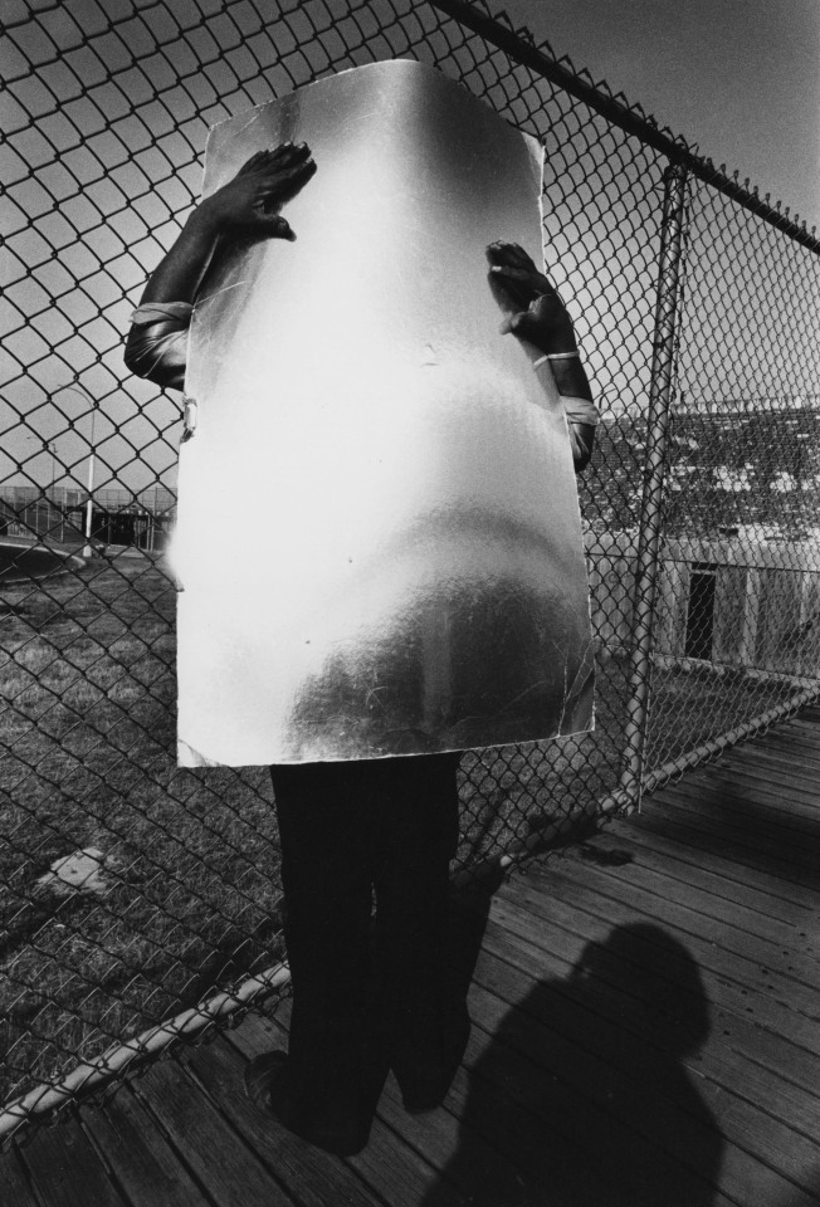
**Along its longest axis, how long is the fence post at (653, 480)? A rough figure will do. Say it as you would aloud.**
One hundred eighty-one centimetres

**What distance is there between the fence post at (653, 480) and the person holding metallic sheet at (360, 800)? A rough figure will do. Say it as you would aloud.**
One hundred fifty-six centimetres

